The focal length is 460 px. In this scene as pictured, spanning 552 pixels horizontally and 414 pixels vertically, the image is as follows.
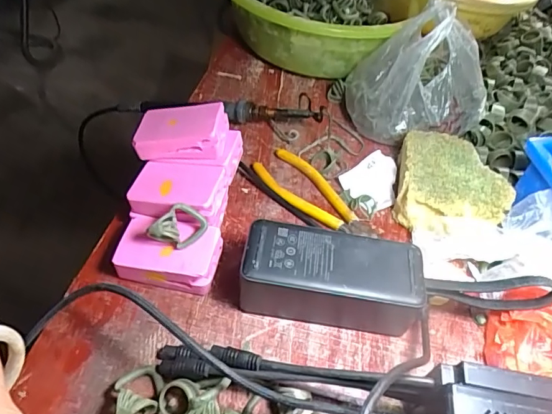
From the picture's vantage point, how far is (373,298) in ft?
1.03

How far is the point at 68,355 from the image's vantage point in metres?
0.32

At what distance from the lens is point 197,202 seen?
34.5cm

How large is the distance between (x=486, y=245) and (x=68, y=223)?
1.43 m

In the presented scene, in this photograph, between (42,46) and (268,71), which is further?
(42,46)

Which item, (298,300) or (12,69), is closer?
(298,300)

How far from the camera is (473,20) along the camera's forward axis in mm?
635

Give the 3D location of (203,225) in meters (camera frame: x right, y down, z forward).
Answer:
(-0.055, 0.014, 0.354)

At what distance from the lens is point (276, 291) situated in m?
0.35

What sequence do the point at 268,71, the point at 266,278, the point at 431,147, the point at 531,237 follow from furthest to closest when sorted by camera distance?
the point at 268,71 > the point at 431,147 > the point at 531,237 > the point at 266,278

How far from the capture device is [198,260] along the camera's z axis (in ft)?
1.12

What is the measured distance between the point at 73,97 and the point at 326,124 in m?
1.38

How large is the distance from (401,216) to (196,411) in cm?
24.2

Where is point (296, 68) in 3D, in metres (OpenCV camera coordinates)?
(0.025, -0.165, 0.536)

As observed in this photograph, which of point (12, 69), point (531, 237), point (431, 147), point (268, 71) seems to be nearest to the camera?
point (531, 237)

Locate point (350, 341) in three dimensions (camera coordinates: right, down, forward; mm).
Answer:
(56, 100, 342)

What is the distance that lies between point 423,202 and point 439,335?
11.2 centimetres

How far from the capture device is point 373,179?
0.45m

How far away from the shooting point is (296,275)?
1.035 feet

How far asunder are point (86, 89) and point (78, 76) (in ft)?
0.30

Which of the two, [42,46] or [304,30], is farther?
[42,46]

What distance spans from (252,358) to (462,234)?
0.684ft

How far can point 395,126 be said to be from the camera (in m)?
0.46
